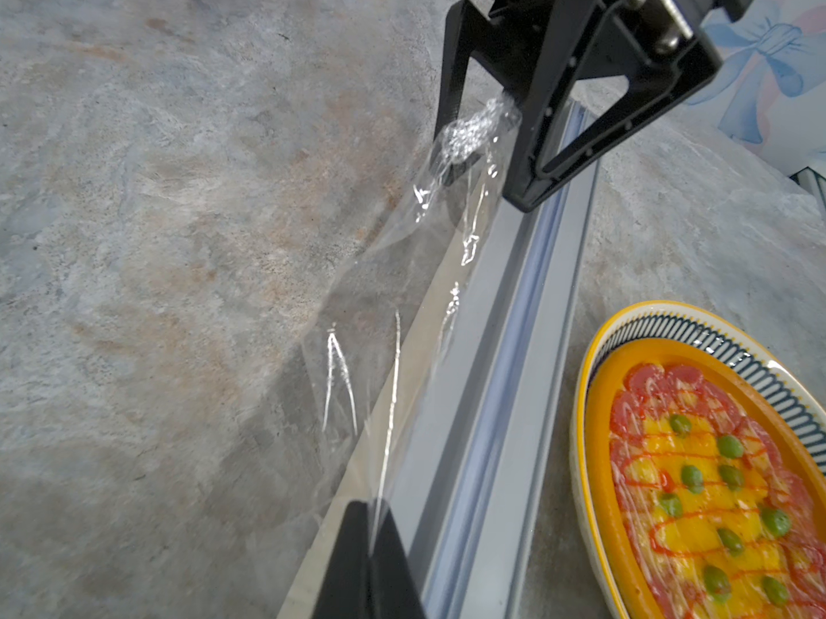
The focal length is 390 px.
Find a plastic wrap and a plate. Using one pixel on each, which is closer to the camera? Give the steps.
Plastic wrap: pixel (370, 355), depth ≈ 19.2 cm
Plate: pixel (688, 341), depth ≈ 23.8 cm
Depths: 19.2 < 23.8
Answer: plastic wrap
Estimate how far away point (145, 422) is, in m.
0.150
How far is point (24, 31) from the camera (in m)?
0.210
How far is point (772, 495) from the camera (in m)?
0.209
